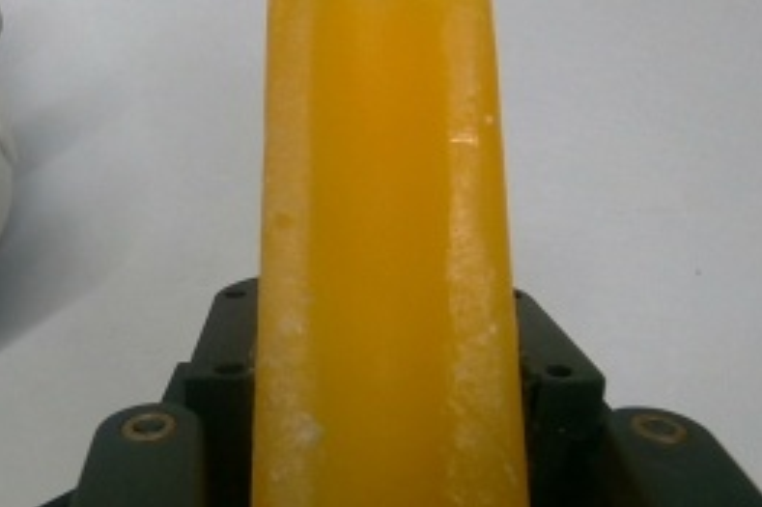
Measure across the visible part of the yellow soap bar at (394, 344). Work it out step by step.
True span ≈ 3.1 cm
Endpoints: (259, 344), (514, 344)
Span in the image = 514 - 259 = 255 px
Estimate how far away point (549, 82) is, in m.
0.228
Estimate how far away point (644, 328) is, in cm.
20.8
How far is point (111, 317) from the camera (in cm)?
19.8
